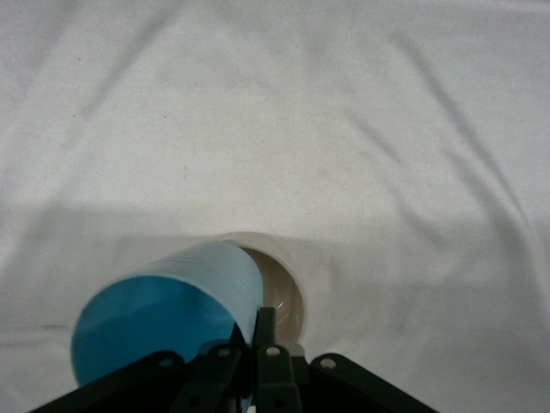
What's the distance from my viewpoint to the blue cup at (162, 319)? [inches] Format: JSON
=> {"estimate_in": 7.8}
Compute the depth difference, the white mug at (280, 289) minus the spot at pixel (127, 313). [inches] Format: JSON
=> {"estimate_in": 4.7}
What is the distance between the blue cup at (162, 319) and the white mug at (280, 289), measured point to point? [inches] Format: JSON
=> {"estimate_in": 4.7}
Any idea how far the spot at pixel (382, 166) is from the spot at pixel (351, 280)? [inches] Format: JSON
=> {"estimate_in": 4.1}
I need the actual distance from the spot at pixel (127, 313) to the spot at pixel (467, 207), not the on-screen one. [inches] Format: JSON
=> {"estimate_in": 11.1}
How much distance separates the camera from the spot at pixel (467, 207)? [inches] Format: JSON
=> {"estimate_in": 11.6}
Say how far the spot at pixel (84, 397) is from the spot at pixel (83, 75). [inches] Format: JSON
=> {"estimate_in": 10.9}
